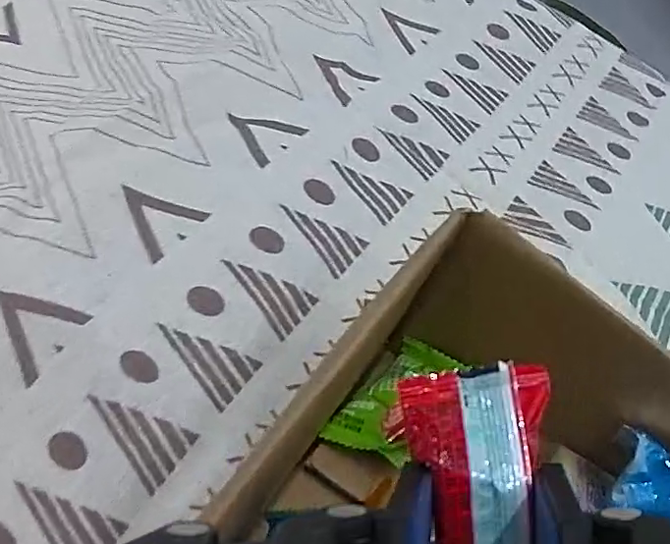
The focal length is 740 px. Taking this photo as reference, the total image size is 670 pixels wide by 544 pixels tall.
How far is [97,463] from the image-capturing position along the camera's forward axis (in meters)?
0.26

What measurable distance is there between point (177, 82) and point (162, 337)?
0.538 feet

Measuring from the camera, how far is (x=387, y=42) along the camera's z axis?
47.4 centimetres

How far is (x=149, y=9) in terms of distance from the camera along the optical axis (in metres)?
0.43

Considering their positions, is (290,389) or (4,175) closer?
(290,389)

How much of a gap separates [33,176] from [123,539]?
0.18 meters

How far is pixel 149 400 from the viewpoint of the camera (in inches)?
11.21

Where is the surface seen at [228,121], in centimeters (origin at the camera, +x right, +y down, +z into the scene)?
(-5.9, -8.1, 39.0)

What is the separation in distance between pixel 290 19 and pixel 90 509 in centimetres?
32.6

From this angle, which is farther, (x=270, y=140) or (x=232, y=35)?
(x=232, y=35)

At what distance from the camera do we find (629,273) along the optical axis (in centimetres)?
39.5

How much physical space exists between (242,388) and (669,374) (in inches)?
6.63

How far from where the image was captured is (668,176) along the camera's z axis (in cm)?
46.1

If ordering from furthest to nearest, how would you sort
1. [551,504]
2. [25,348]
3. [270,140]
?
[270,140]
[25,348]
[551,504]

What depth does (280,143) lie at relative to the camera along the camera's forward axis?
38.9 cm

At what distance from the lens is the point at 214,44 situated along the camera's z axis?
0.42 m

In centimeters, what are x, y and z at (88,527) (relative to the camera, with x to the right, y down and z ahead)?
(-9.5, 9.2, 24.9)

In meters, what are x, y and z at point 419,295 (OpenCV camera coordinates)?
(0.033, 0.009, 0.286)

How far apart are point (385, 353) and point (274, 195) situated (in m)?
0.11

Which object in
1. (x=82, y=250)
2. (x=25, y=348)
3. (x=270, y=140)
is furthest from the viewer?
(x=270, y=140)

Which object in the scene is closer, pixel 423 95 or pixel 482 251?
pixel 482 251

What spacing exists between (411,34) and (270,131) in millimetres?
152

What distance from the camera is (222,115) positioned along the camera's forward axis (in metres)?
0.39
